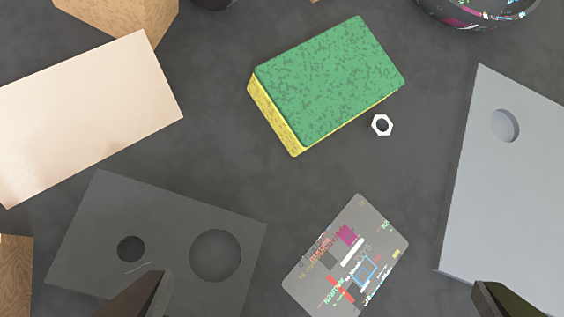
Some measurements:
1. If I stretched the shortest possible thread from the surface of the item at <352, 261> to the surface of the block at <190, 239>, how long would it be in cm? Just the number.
3
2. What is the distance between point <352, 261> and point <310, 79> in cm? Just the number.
13
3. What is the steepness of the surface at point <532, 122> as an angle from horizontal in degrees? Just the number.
0
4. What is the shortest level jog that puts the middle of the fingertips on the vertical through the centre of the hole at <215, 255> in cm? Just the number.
3
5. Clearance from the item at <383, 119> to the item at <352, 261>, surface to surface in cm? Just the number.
5
